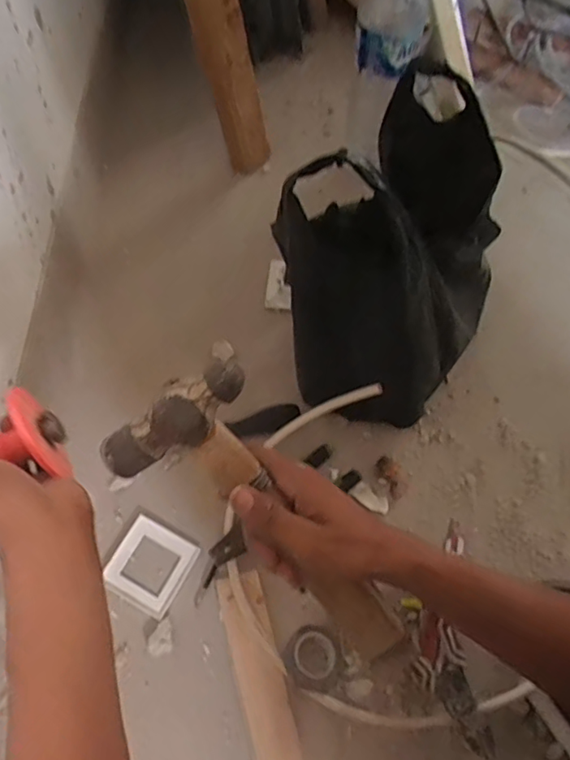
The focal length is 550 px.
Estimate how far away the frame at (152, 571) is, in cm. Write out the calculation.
Edges: (171, 527), (127, 601)
Real size ≈ 10.1 cm
Size in the image = √((171 - 127)² + (601 - 527)²) = 86 px
Depth = focal length · real size / size in the image = 550 · 10.1 / 86 = 64.6 cm
